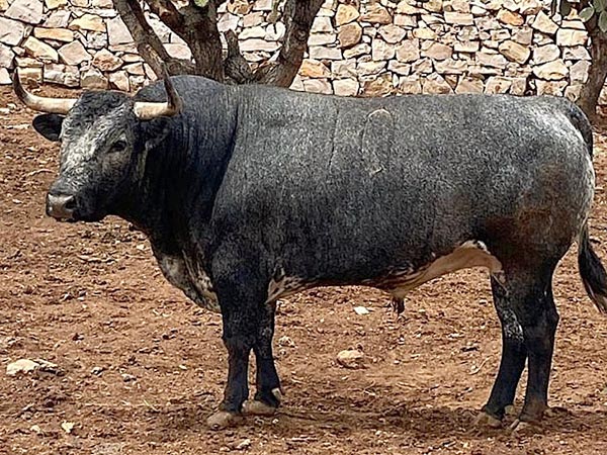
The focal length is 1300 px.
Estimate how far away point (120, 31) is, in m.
14.61
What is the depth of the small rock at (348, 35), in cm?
1472.7
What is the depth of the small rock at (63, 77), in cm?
1458.6
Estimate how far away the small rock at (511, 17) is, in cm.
1479.7
